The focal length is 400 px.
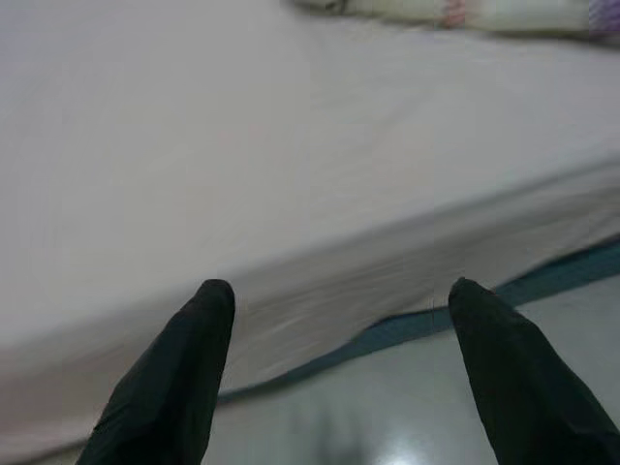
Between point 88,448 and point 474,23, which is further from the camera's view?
point 474,23

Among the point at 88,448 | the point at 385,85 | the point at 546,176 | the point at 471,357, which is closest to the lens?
the point at 88,448

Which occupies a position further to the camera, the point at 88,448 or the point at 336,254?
the point at 336,254

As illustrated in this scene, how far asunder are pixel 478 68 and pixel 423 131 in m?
0.114

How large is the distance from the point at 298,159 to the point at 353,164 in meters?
0.059

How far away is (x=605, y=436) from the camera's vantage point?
0.059 metres

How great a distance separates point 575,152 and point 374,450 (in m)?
0.527

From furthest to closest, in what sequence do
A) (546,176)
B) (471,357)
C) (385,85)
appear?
(385,85) > (546,176) > (471,357)

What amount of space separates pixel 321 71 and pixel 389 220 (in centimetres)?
22.7

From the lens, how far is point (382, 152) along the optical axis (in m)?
0.412

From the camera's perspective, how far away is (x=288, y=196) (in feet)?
1.319

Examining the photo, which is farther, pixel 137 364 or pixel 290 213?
pixel 290 213

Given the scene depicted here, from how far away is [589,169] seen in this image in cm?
38.6

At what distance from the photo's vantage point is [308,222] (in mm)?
385

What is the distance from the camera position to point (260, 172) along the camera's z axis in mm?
422

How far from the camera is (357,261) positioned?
40.8 cm

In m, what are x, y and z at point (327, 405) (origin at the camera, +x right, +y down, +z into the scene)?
(0.028, 0.309, 0.701)

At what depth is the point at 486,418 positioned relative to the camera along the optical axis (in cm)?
8.6

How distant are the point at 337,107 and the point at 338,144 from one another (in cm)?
5.8

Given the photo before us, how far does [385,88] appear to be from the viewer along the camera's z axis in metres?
0.457

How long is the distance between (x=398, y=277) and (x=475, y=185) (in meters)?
0.132

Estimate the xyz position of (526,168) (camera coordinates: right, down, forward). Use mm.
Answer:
(210, -64, 382)

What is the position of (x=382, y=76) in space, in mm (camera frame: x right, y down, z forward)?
(84, -188, 468)
